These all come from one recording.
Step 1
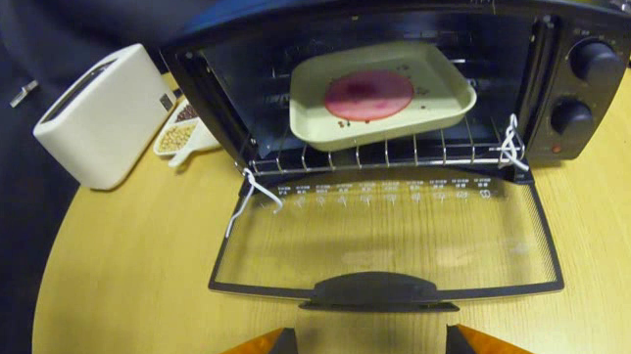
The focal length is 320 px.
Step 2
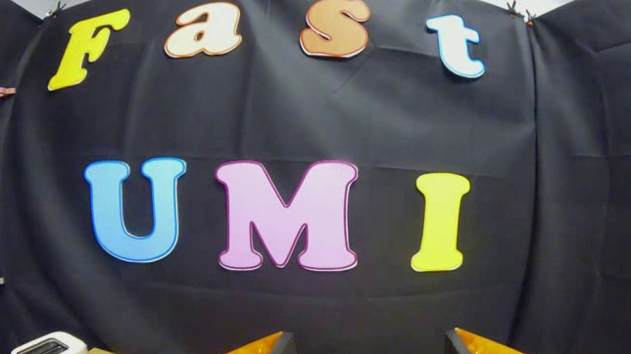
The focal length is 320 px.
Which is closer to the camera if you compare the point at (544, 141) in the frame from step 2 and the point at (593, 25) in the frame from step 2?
The nearer one is the point at (593, 25) in the frame from step 2.

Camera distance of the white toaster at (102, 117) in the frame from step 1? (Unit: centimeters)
Looks like 36.9 centimeters.

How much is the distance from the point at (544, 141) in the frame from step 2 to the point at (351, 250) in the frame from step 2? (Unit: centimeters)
Just about 73.7 centimeters.

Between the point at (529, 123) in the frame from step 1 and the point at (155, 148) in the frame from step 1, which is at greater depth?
The point at (155, 148) in the frame from step 1 is the farther one.

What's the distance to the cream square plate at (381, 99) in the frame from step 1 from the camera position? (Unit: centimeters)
Approximately 25.1 centimeters.

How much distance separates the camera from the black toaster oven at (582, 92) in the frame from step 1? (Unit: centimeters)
16.9 centimeters, roughly.

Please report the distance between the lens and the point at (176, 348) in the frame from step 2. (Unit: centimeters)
It's about 78.7 centimeters away.

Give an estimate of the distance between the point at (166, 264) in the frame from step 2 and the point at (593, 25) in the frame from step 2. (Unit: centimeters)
About 147.4 centimeters, straight-line.

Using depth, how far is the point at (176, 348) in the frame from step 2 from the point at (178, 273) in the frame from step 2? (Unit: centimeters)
About 29.0 centimeters apart.

